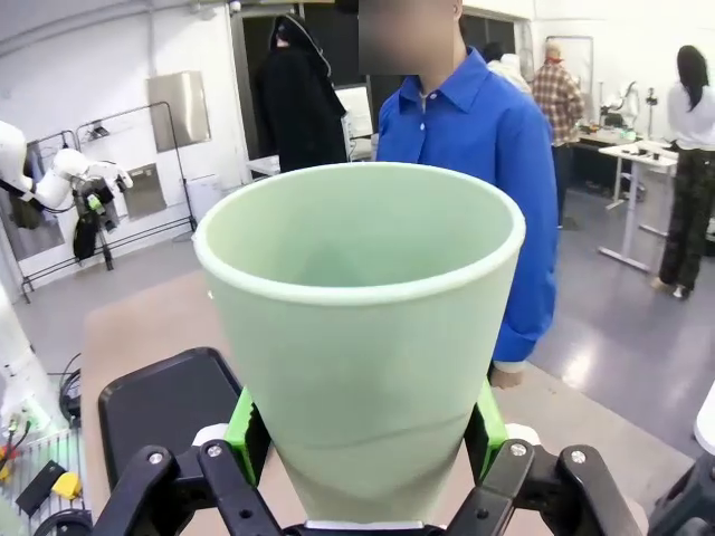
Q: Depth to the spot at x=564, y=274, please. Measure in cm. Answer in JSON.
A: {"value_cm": 262.5}
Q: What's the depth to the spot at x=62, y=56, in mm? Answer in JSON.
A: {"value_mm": 2634}
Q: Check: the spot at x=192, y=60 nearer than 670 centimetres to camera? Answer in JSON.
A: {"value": true}
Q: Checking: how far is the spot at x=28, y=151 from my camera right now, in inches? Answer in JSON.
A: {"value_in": 108.9}
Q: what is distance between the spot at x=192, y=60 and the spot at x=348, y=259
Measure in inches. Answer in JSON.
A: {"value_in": 170.8}
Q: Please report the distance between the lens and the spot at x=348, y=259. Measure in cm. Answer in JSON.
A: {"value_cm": 13.5}
